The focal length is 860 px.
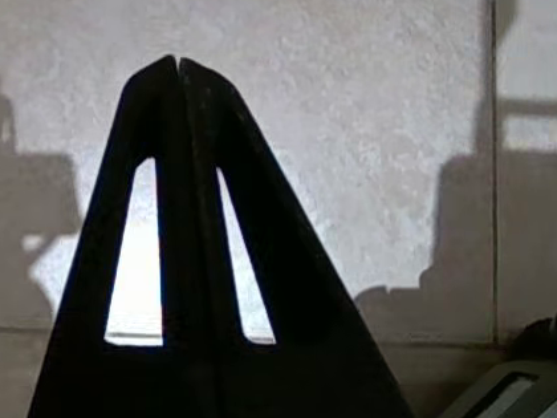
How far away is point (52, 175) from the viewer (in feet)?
1.96

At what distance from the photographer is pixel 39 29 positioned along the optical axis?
1.949 ft

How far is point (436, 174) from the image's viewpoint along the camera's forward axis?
0.67 meters

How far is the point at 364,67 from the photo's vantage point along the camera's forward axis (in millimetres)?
656

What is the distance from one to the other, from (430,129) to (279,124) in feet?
0.37

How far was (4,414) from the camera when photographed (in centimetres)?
58.8

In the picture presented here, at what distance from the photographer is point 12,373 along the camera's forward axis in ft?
1.93

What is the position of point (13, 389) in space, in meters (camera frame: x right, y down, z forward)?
(-0.184, 0.126, 0.589)

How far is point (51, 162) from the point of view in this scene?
23.47 inches

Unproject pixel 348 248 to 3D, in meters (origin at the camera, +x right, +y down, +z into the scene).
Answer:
(0.046, 0.028, 0.653)

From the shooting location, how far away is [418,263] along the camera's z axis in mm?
664

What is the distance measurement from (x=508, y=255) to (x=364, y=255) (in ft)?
0.36

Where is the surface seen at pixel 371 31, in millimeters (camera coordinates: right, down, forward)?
(66, -132, 658)

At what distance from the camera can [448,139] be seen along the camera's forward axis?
671mm
